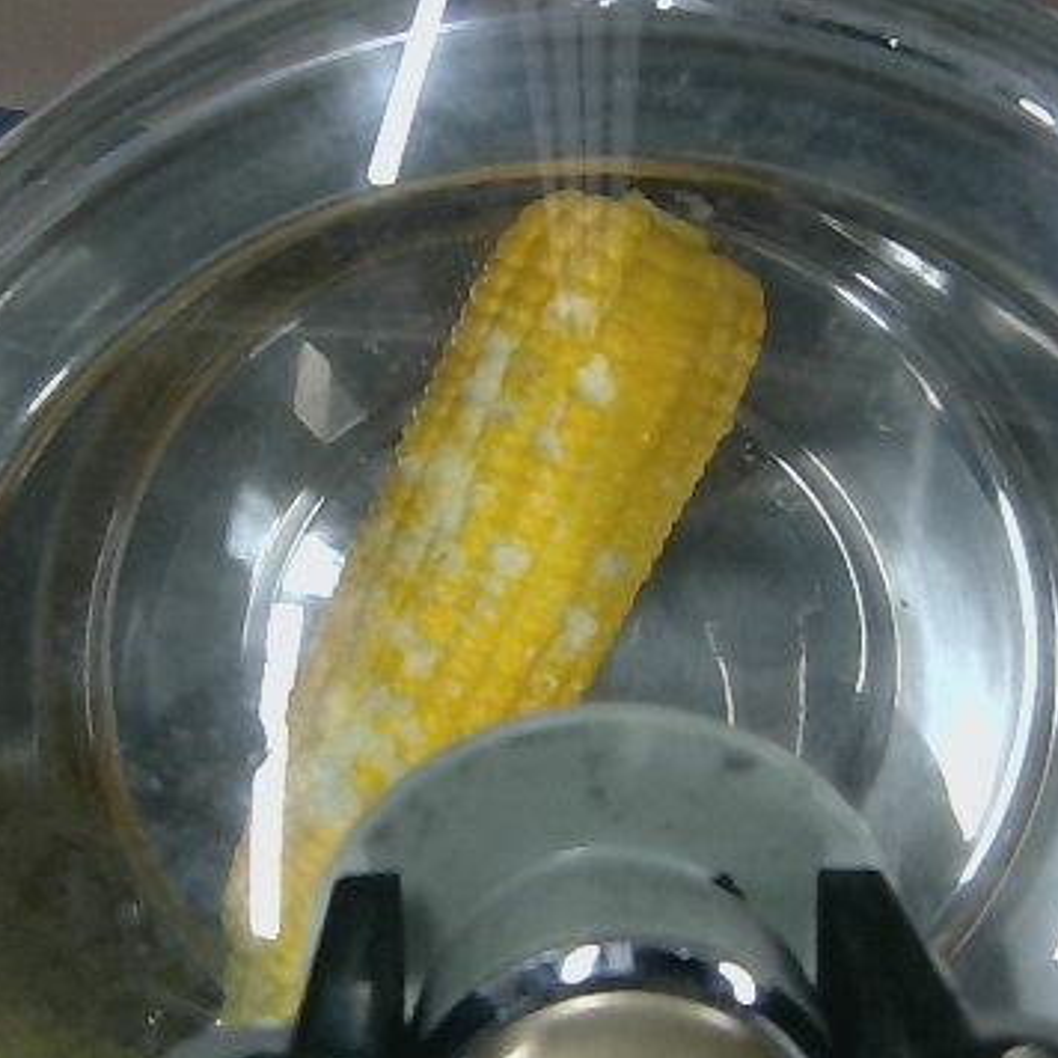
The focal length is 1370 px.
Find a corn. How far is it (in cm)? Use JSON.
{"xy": [569, 426], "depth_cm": 22.2}
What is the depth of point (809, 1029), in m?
0.128
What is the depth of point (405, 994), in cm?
13.9
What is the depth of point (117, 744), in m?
0.226
